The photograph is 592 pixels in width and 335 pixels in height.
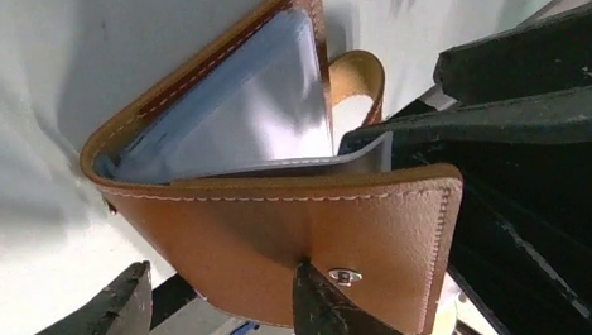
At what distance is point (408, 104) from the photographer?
0.247m

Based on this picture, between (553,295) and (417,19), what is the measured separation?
0.111m

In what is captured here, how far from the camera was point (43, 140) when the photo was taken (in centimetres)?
11.2

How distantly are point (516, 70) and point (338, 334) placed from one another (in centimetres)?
11.7

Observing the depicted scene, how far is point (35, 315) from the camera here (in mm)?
145

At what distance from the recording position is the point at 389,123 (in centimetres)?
14.8

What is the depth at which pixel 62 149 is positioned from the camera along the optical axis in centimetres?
11.7

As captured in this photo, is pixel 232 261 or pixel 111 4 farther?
pixel 232 261

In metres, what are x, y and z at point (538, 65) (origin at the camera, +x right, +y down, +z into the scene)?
(0.070, -0.030, 0.172)

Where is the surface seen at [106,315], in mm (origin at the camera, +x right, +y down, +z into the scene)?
(-36, 28, 97)

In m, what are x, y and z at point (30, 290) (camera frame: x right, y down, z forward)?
(-0.071, 0.033, 0.137)

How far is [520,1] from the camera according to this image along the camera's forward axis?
0.268m

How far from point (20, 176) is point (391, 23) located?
0.132 meters

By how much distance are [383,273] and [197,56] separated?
68mm

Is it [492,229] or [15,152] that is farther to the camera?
[492,229]

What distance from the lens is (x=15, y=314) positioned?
138mm

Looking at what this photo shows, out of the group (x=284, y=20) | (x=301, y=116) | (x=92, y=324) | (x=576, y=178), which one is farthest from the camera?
(x=301, y=116)

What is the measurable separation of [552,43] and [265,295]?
10.9cm

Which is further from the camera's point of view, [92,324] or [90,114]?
[90,114]

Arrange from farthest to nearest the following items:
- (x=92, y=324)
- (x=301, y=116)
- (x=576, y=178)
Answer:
(x=301, y=116), (x=576, y=178), (x=92, y=324)

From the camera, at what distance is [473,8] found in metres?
0.234

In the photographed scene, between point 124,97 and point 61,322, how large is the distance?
0.053 meters

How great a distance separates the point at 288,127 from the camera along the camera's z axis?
0.156 meters
